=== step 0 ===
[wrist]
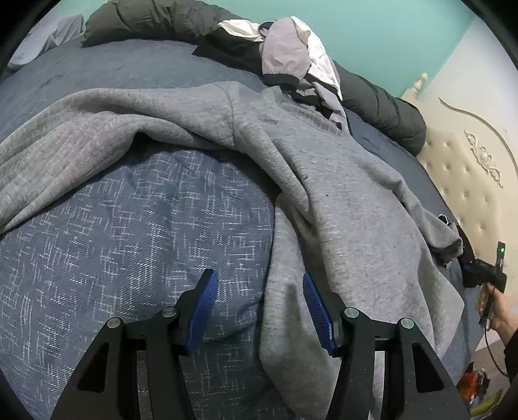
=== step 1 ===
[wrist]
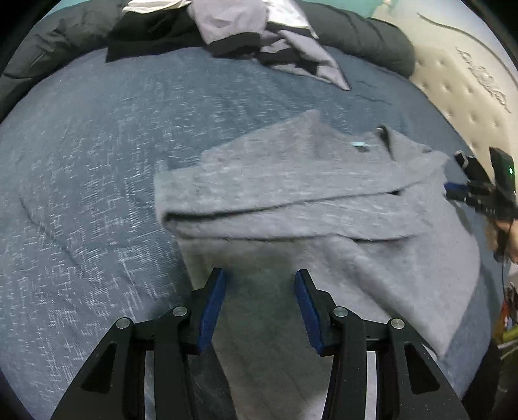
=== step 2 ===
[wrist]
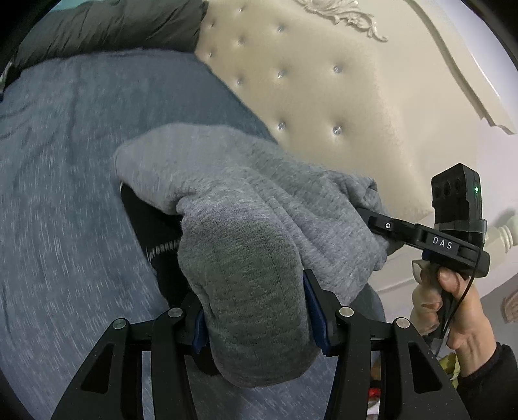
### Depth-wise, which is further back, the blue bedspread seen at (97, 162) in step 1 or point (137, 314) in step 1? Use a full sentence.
Of the blue bedspread seen at (97, 162) in step 1 and point (137, 314) in step 1, the more remote from the camera is the blue bedspread seen at (97, 162) in step 1.

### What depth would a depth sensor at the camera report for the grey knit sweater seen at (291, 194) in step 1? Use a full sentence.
The estimated depth of the grey knit sweater seen at (291, 194) in step 1 from the camera is 5.3 inches.

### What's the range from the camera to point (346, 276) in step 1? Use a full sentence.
The distance between the lens and point (346, 276) in step 1 is 5.1 inches.

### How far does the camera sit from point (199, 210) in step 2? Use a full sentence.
Along the camera's viewing axis, point (199, 210) in step 2 is 4.2 inches out.

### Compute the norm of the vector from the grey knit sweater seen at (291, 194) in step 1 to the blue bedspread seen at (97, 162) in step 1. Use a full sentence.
The vector from the grey knit sweater seen at (291, 194) in step 1 to the blue bedspread seen at (97, 162) in step 1 has a length of 7.0 inches.

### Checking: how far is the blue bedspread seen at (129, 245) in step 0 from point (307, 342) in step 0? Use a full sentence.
The 3D distance between the blue bedspread seen at (129, 245) in step 0 and point (307, 342) in step 0 comes to 5.6 inches.

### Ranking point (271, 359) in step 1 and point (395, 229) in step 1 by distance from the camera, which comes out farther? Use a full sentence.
As for point (271, 359) in step 1 and point (395, 229) in step 1, the farther away is point (395, 229) in step 1.

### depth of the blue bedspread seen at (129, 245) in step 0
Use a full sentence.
Along the camera's viewing axis, the blue bedspread seen at (129, 245) in step 0 is 4.7 inches out.

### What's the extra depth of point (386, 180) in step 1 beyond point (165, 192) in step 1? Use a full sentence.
With point (165, 192) in step 1 set to zero depth, point (386, 180) in step 1 sits at 2.0 inches.

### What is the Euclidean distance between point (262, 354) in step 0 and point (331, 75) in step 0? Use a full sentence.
Measured in 3D, the distance from point (262, 354) in step 0 to point (331, 75) in step 0 is 30.1 inches.

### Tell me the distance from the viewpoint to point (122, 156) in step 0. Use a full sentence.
The range from the camera to point (122, 156) in step 0 is 5.4 inches.

